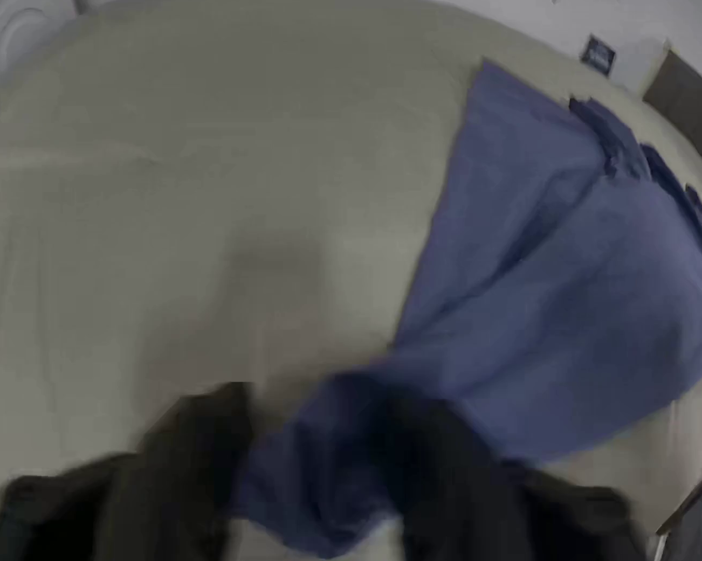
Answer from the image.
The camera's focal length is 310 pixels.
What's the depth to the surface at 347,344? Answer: ~13.4 centimetres
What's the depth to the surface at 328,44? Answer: ~27.5 centimetres
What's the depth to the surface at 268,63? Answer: ~23.5 centimetres
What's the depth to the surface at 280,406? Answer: ~11.7 centimetres
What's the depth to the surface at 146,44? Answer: ~24.8 centimetres
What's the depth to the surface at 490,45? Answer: ~40.8 centimetres
